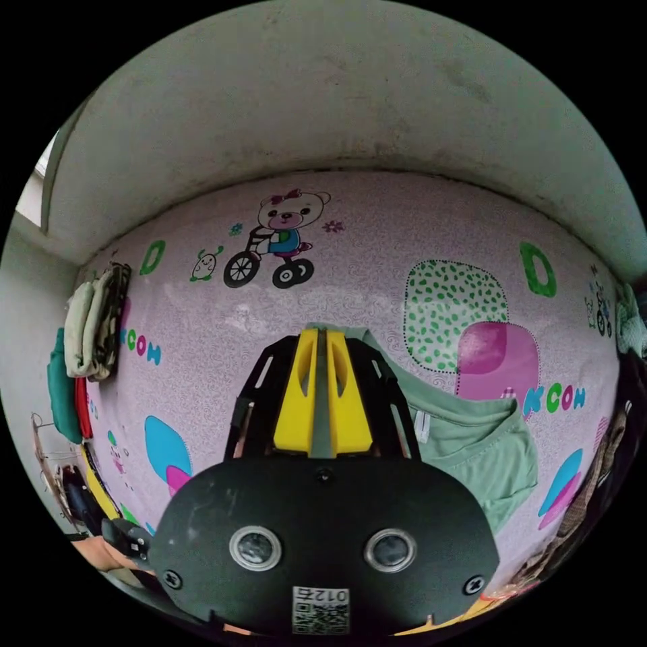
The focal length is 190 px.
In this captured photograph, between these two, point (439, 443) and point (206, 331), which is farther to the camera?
point (206, 331)

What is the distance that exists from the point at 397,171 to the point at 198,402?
0.472 metres

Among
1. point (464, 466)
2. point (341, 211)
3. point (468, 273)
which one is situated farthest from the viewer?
point (341, 211)

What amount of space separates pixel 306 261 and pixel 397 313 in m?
0.128

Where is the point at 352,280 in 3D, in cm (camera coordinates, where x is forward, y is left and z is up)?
(21.4, -3.1, 5.7)

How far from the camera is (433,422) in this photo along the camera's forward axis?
0.165 metres

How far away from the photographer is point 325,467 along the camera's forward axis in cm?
4.6

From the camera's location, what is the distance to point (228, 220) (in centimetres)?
26.9

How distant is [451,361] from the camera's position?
6.98 inches

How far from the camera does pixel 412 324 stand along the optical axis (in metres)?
0.193

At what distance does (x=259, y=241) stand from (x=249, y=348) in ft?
0.500

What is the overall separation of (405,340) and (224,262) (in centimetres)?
26.9

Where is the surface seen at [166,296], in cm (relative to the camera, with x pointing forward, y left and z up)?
(26.6, 28.4, 5.9)

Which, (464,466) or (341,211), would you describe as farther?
(341,211)

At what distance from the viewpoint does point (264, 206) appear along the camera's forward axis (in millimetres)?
261

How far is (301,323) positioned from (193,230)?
0.299m

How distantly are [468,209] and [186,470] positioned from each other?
608mm

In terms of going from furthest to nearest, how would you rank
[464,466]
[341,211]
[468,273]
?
[341,211] → [468,273] → [464,466]

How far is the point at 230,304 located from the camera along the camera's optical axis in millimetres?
236

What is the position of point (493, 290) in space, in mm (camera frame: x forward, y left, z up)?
(181, -215, 50)

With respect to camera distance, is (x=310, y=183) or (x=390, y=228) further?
(x=310, y=183)

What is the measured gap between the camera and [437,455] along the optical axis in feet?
0.517

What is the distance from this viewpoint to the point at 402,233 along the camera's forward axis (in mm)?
215
